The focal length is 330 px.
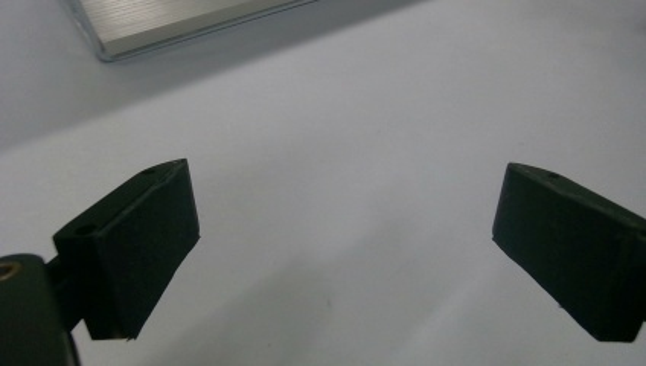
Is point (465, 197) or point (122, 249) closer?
point (122, 249)

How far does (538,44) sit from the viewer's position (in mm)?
273

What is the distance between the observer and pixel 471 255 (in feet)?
0.501

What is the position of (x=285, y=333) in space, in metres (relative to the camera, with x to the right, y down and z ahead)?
(-0.014, 0.057, 0.126)

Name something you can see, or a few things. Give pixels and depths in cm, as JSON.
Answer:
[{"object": "metal-edged slab", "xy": [175, 23], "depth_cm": 21.6}]

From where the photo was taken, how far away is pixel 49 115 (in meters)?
0.179

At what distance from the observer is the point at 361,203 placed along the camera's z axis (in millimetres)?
164

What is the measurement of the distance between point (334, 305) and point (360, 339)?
0.016 metres

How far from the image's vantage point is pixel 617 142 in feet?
0.687

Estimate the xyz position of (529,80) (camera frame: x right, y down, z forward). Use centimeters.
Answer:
(15.2, -7.6, 24.1)

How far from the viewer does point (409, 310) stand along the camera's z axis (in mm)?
135

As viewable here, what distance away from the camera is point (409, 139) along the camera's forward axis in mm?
194

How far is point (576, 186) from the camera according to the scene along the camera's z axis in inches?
3.10

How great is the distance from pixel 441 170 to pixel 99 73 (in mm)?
212

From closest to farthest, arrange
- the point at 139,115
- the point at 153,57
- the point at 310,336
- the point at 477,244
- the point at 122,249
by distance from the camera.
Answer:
the point at 122,249 < the point at 310,336 < the point at 477,244 < the point at 139,115 < the point at 153,57

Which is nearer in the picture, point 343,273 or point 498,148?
point 343,273

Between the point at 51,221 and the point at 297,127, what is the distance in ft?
0.410

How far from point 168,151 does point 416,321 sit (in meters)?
0.144
